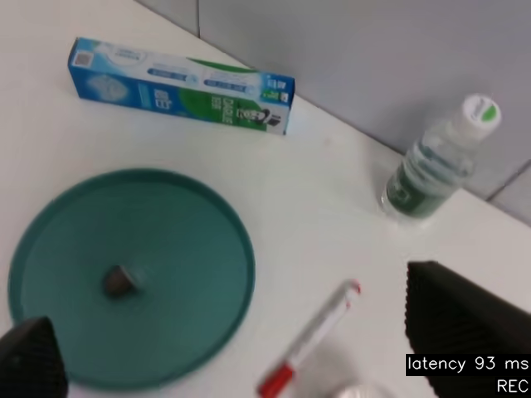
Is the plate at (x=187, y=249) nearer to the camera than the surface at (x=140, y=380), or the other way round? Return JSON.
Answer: {"estimate": "surface at (x=140, y=380)"}
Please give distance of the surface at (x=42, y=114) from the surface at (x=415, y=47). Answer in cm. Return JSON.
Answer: {"estimate_cm": 38.9}
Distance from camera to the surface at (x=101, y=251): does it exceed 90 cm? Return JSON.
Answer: {"estimate": false}
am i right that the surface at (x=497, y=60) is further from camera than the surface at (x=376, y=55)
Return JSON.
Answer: {"estimate": false}
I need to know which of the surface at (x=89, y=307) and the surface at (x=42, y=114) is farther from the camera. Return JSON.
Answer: {"estimate": "surface at (x=42, y=114)"}
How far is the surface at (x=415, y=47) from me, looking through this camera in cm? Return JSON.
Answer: {"estimate_cm": 45.0}
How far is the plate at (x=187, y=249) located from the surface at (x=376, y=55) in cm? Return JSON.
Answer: {"estimate_cm": 26.1}
